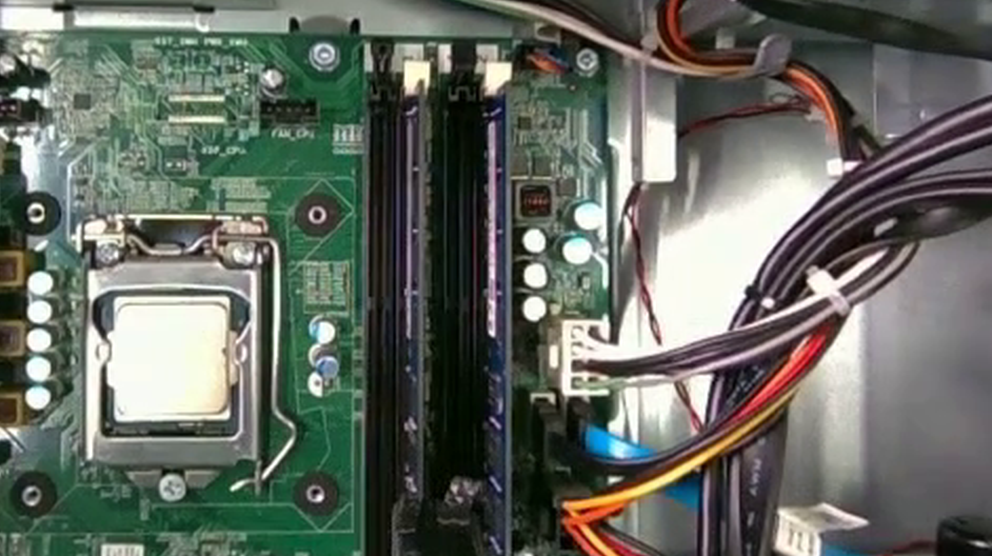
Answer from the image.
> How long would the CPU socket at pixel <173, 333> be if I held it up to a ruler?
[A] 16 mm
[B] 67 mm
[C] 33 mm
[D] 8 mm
B
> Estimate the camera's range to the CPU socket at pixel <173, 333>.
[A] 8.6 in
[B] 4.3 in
A
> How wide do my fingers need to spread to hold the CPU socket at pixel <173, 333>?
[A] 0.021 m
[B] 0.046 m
B
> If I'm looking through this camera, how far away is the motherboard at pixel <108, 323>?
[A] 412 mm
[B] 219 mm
B
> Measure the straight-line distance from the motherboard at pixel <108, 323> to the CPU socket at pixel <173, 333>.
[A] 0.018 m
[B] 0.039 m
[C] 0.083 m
A
